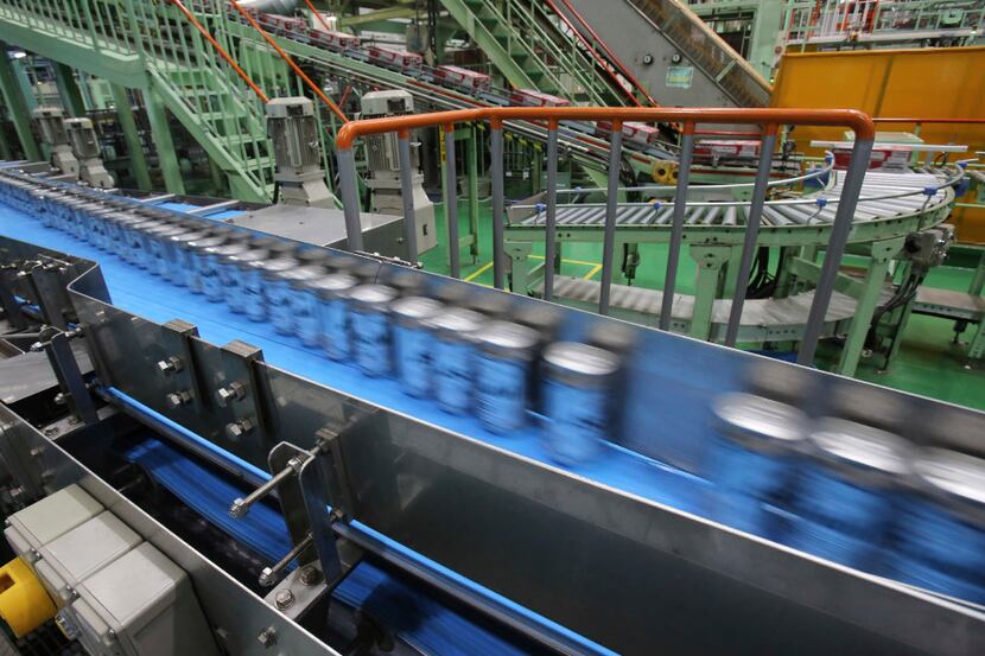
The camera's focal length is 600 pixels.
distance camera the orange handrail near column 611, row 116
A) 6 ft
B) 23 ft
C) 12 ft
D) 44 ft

A) 6 ft

